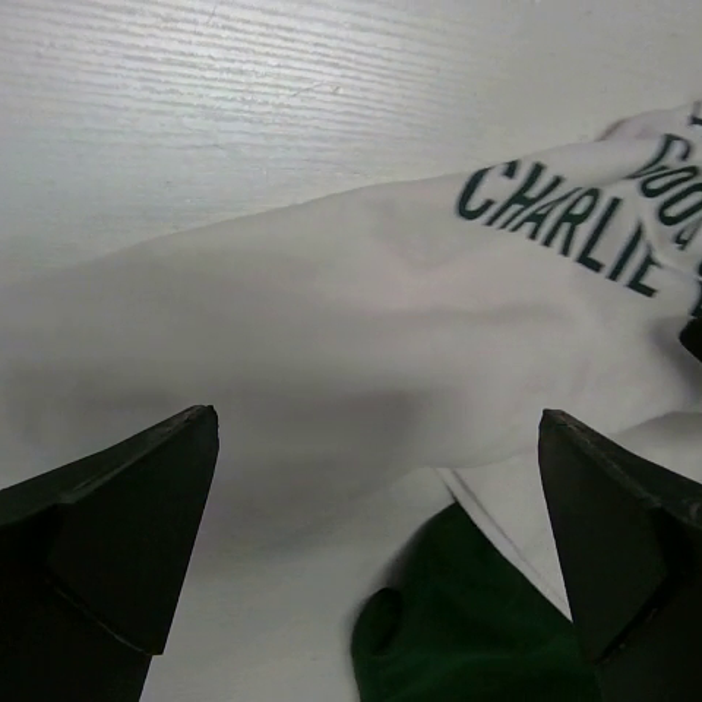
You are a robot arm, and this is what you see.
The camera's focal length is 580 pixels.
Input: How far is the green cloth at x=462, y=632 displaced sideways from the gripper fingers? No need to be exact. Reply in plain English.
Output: 4 centimetres to the right, approximately.
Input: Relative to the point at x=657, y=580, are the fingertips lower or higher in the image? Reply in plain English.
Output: The fingertips are higher in the image.
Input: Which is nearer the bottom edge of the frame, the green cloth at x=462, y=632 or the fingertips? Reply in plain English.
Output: The green cloth at x=462, y=632 is nearer the bottom of the frame than the fingertips.
